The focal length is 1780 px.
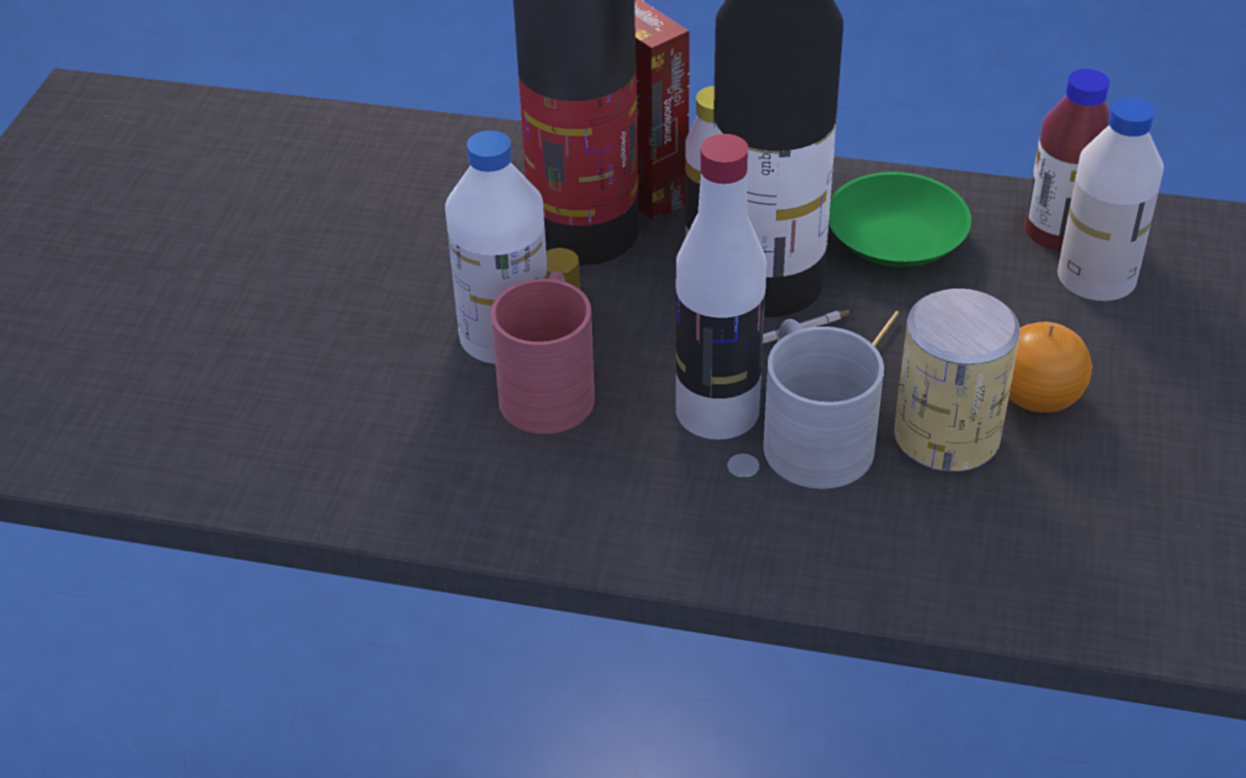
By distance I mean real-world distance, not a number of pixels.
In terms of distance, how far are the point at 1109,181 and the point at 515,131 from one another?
512 mm

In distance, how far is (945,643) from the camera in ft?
3.695

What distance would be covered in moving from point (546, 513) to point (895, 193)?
428mm

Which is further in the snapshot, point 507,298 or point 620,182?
point 620,182

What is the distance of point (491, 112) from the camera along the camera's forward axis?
2.607 meters

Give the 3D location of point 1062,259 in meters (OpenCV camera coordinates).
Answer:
(0.337, -0.100, 1.367)

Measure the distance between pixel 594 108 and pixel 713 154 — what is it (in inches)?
8.16

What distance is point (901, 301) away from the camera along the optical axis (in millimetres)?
1362

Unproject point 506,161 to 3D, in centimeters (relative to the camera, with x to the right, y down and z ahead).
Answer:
(-8.0, -15.6, 122.4)

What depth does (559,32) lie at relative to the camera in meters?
1.255

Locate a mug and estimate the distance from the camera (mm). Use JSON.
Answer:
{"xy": [543, 370], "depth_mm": 1224}

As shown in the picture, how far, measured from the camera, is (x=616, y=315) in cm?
135.7

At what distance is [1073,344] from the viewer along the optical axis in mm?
1240

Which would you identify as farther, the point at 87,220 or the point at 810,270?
the point at 87,220

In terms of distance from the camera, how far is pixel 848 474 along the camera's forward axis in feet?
3.999

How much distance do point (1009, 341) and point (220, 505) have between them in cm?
54.4

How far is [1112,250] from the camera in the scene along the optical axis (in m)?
1.325

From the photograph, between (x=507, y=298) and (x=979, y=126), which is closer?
(x=507, y=298)
